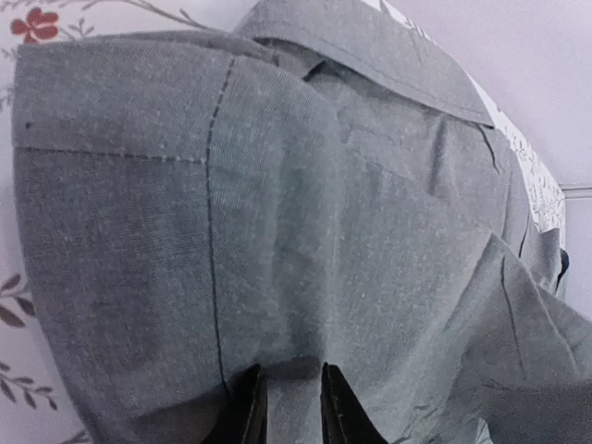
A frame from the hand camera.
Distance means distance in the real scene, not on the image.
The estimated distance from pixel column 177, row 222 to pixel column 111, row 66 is 1.7 inches.
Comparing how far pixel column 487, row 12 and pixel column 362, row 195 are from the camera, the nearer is pixel column 362, row 195.
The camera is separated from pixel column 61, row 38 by 2.5 inches.
